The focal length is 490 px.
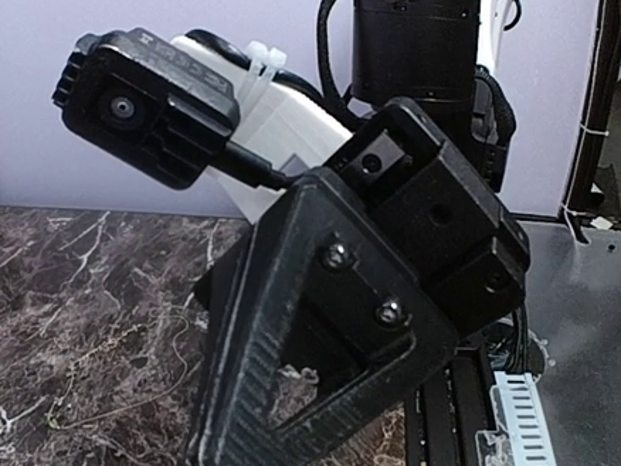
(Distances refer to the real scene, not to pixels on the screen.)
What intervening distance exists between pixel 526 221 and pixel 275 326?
2.189 ft

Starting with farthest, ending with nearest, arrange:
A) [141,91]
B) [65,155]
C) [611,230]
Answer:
[65,155], [611,230], [141,91]

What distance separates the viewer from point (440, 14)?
0.176 metres

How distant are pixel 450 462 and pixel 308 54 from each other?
51.5 centimetres

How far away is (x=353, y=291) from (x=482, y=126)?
0.155 m

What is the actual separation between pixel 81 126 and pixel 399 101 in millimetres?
95

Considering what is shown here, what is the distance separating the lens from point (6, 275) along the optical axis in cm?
52.6

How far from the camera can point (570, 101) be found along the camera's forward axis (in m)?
0.623

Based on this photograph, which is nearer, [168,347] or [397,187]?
[397,187]

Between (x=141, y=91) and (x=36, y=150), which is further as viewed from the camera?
(x=36, y=150)

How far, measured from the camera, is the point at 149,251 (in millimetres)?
587

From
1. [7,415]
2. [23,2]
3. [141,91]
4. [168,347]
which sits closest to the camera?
[141,91]

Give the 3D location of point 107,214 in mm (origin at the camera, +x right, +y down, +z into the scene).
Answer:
(-299, -29, 674)

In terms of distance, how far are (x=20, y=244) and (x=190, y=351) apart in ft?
1.123

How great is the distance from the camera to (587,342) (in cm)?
45.7

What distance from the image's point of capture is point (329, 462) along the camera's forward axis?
338mm

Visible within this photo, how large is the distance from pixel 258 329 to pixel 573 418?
0.389m

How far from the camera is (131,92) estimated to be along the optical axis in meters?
0.129

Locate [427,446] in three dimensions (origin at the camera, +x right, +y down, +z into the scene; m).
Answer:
(0.096, 0.167, 0.354)

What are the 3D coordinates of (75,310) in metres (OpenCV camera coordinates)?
(-0.251, 0.084, 0.476)

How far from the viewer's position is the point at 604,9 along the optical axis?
536mm

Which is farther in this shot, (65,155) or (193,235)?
(65,155)

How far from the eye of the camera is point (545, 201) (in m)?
0.702
